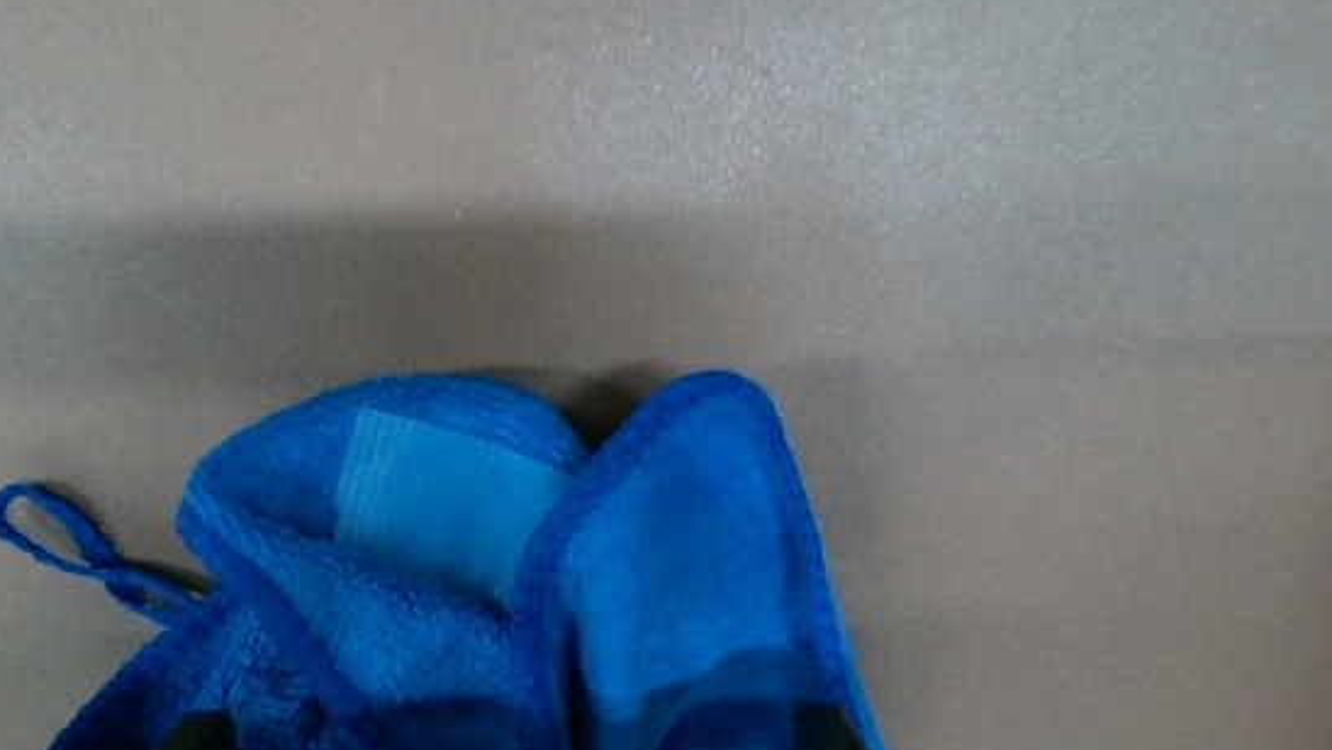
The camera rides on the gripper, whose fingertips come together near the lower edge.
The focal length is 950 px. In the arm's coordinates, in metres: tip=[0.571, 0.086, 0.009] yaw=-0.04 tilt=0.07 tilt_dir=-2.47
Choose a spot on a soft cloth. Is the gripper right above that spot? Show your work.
Soft cloth: pixel (500, 644)
Where the gripper would land: (515, 724)
Error right in the image ≈ 0.000 m
Error up in the image ≈ 0.024 m
Image right, in the arm's axes = (cos(yaw), sin(yaw)) = (cos(-0.04), sin(-0.04)) = (0.999, -0.040)
Image up, in the arm's axes = (-sin(yaw), cos(yaw)) = (0.040, 0.999)
Move = error right × image right + error up × image up = 0.000 × (0.999, -0.040) + 0.024 × (0.040, 0.999) = (0.001, 0.024) m
Goal = tip + move = (0.571, 0.086) + (0.001, 0.024) = (0.572, 0.110) m
Distance to move = √(0.001² + 0.024²) = 0.024 m
Lined up (within 0.02 m)? 0.024 ≥ 0.02, so no
